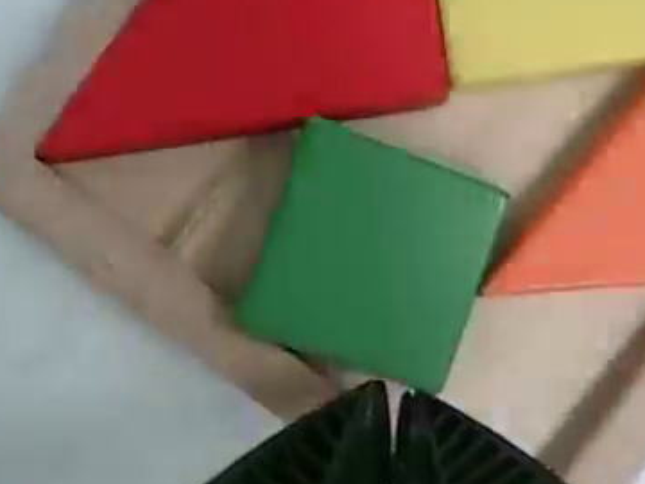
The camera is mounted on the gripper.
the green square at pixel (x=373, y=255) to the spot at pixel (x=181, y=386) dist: 1.7 inches.
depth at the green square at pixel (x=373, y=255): 5.3 inches.
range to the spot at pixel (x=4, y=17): 5.9 inches.
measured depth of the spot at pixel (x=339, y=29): 5.3 inches.
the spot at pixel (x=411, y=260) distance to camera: 5.2 inches.
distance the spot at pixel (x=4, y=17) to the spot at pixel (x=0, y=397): 2.6 inches.
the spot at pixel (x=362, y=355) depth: 5.2 inches.
